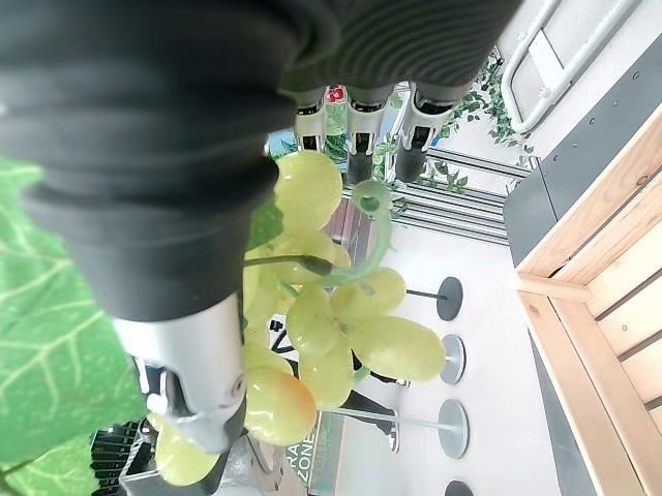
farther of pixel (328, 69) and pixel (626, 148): Pixel (626, 148)
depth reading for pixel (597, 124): 59.5 centimeters
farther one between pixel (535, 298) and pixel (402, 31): Pixel (535, 298)
